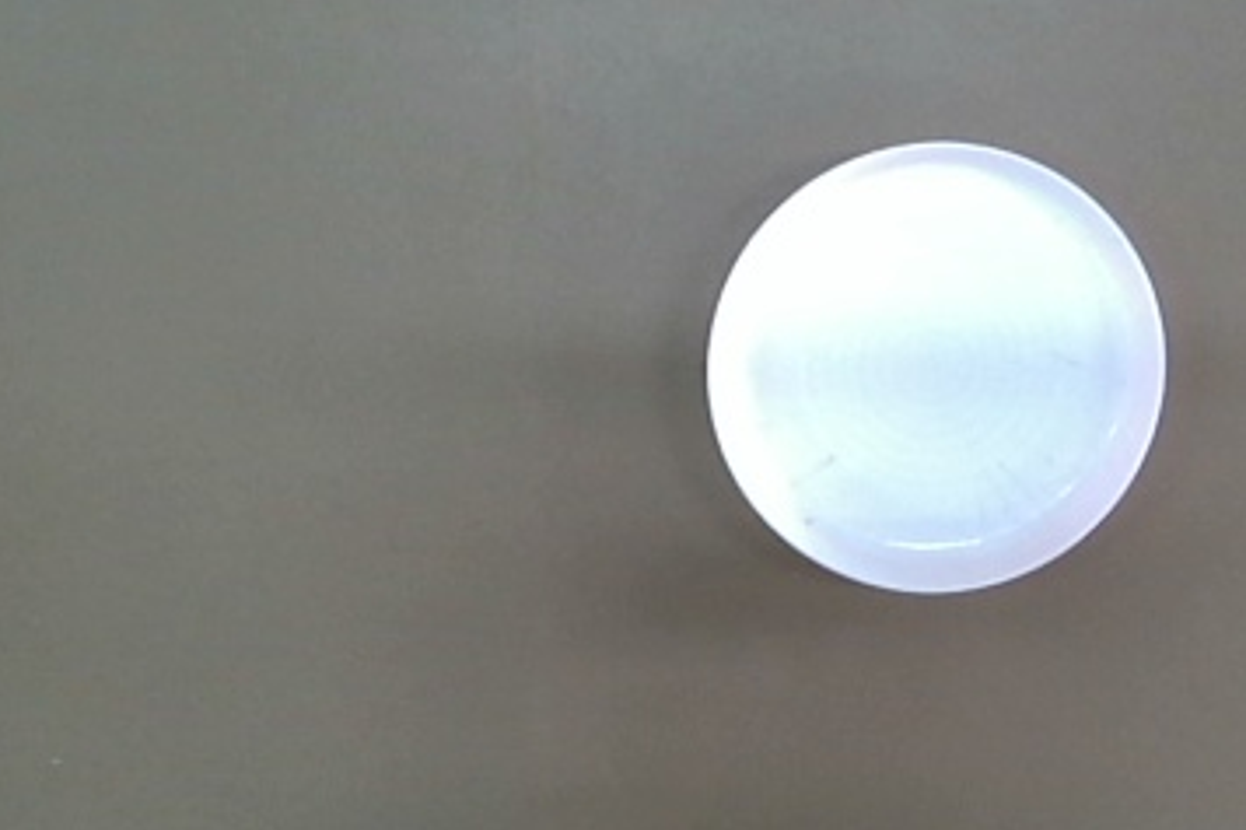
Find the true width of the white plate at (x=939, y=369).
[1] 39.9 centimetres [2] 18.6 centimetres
2
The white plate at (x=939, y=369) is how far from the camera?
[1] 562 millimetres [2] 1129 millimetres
1
